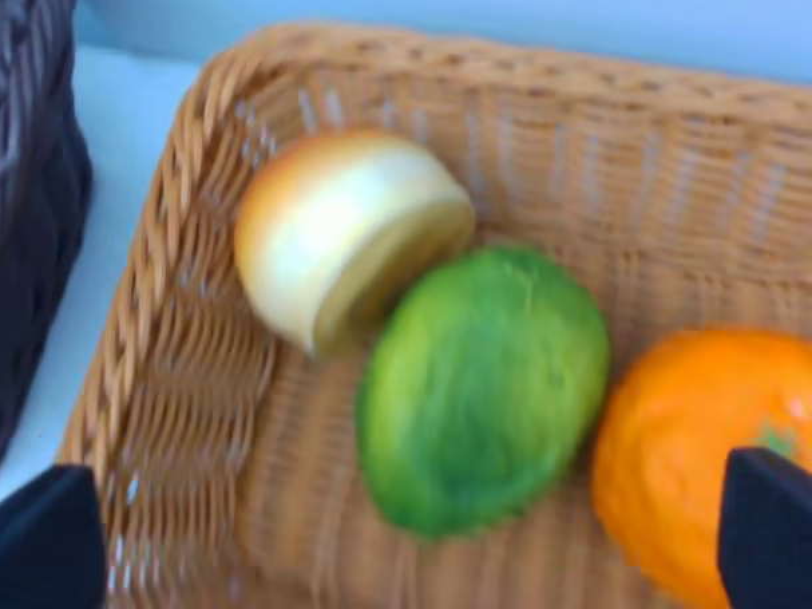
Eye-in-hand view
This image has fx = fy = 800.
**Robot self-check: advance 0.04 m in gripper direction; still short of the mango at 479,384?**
yes

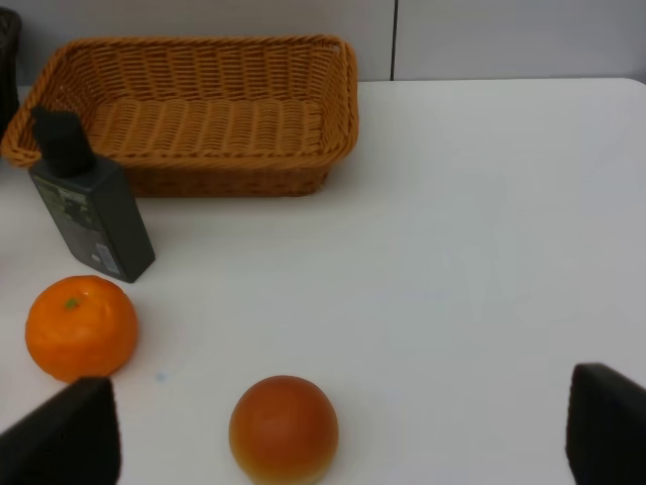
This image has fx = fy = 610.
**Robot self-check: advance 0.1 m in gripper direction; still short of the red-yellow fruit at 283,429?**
yes

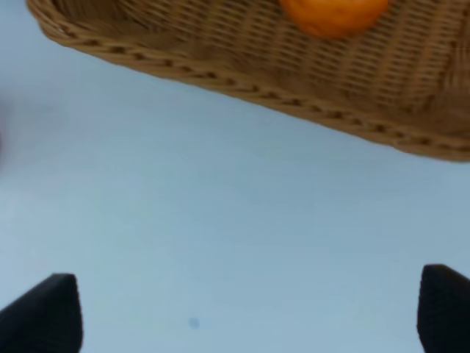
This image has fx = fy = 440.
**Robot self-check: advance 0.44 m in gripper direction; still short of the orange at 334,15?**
no

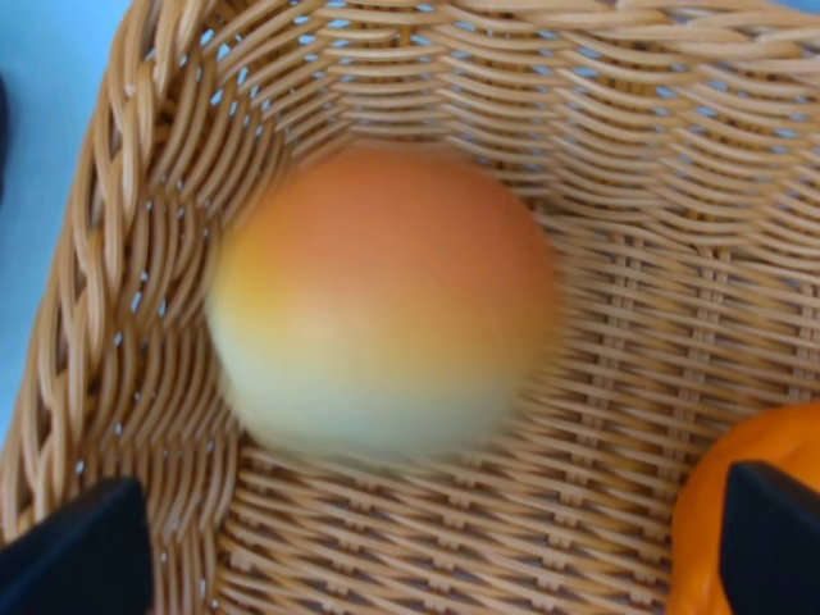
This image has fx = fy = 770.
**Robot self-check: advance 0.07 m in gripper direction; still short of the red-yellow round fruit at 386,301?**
no

